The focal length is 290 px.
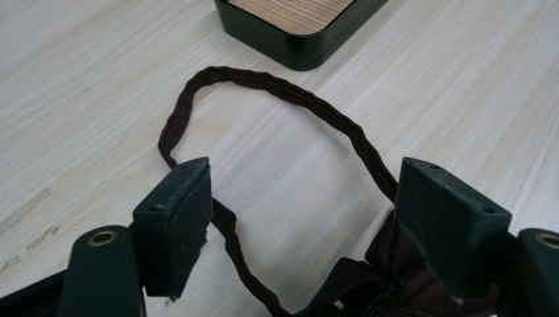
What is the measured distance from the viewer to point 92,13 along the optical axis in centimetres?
25.1

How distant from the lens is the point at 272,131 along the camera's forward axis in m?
0.180

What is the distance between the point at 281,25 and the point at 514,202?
18.5 centimetres

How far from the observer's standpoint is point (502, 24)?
0.211 m

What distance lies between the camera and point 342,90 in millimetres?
191

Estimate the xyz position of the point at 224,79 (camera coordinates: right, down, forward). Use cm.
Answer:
(-3.9, -5.5, 20.1)

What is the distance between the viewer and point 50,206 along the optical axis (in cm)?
16.6

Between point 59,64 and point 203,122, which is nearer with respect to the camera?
point 203,122

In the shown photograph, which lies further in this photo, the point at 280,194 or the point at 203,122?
the point at 203,122

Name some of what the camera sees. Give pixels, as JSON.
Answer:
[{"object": "dark brown bow tie", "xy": [389, 278]}]

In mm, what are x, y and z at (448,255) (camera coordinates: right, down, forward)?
(44, 25, 74)

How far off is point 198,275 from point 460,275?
4.57 inches

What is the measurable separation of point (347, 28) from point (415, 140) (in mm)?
92

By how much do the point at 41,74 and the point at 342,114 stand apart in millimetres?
230

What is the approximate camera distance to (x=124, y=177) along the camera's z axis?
0.565 ft

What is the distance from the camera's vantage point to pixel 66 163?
18.0cm

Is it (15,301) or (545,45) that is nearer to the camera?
(15,301)

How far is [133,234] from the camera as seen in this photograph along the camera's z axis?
0.066 meters
